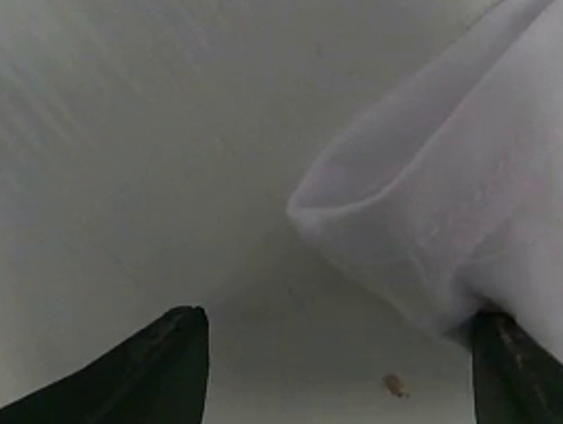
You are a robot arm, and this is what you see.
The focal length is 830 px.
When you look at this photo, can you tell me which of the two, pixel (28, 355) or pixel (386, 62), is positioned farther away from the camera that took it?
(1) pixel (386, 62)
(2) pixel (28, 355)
2
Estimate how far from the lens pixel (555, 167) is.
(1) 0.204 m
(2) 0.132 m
2
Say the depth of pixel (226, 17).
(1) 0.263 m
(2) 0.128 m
2
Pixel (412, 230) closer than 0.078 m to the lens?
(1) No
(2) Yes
1
